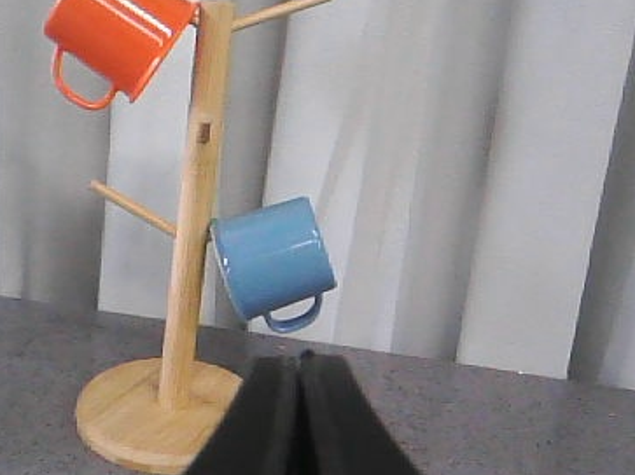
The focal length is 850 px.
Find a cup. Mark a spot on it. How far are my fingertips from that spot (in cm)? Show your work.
Where the fingertips would meet: pixel (312, 445), depth ≈ 11.7 cm
Cup: pixel (116, 16), depth ≈ 50.3 cm
Ahead = object depth − fingertip depth = 50.3 − 11.7 = 38.6 cm
Right of the fingertips ≈ -11.3 cm
Down from the fingertips ≈ -14.7 cm
Distance = √(ahead² + right² + down²) = √(38.6² + (-11.3)² + (-14.7)²) = 42.8 cm
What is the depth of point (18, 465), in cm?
52.8
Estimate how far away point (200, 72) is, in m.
0.525
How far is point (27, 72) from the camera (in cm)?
70.7
